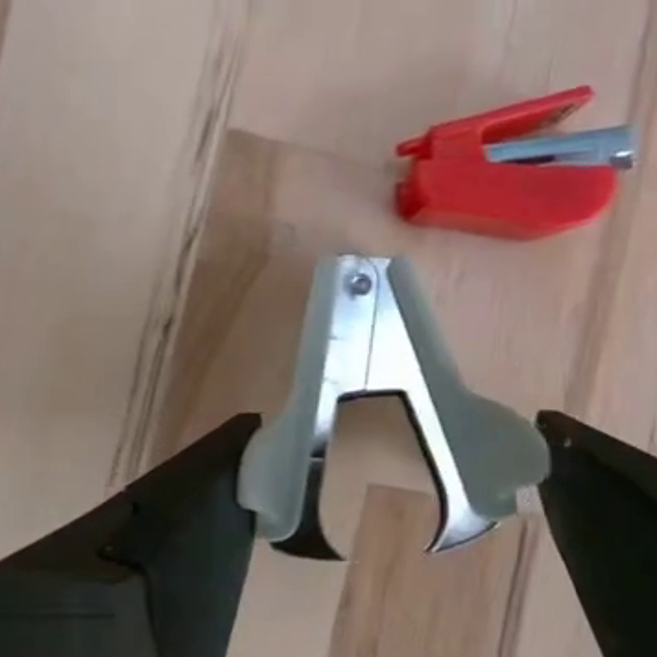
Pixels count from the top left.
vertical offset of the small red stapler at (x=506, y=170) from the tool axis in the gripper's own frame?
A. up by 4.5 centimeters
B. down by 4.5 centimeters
A
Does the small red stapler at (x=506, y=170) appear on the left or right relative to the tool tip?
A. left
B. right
B
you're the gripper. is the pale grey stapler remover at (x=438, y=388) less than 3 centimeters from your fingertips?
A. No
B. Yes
B
